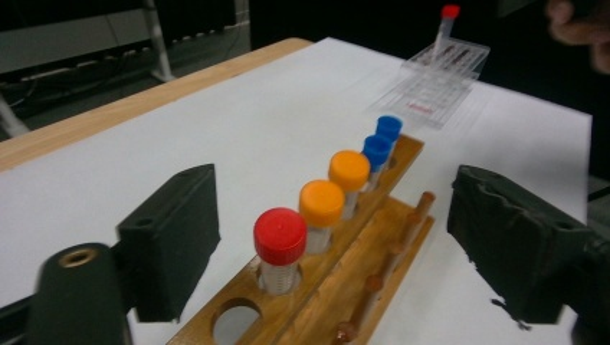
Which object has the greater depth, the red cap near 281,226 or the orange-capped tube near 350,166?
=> the orange-capped tube
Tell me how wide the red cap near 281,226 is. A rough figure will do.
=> 2 cm
